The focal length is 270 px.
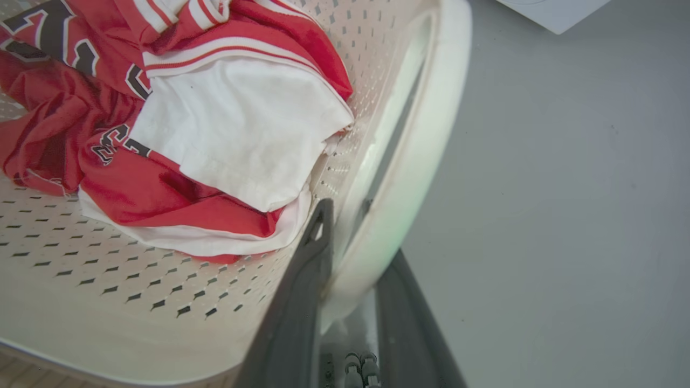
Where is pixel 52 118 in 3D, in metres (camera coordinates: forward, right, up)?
(0.200, -0.231, 0.056)

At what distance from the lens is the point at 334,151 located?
0.217 meters

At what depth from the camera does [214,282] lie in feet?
0.614

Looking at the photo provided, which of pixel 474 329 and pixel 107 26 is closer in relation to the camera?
pixel 107 26

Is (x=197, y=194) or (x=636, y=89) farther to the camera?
(x=636, y=89)

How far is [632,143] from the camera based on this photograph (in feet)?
1.409

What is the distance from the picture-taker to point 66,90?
20.8cm

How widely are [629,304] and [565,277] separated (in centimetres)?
12.8

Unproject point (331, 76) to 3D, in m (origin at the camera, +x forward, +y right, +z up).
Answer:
(0.217, -0.009, 0.092)

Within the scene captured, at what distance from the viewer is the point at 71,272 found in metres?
0.159

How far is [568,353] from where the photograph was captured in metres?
0.398

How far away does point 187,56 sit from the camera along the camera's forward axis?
19.2cm

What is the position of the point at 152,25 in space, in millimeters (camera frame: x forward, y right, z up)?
(185, -136, 118)

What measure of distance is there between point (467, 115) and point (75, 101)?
45.8cm

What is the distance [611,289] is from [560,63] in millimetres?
372

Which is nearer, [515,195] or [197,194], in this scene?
[197,194]

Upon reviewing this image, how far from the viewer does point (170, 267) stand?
0.619 feet

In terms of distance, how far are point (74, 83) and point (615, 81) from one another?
2.388 feet

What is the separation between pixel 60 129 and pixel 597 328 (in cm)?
71.3

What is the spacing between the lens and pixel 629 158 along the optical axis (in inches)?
16.76

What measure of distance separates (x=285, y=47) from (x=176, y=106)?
9.1 centimetres
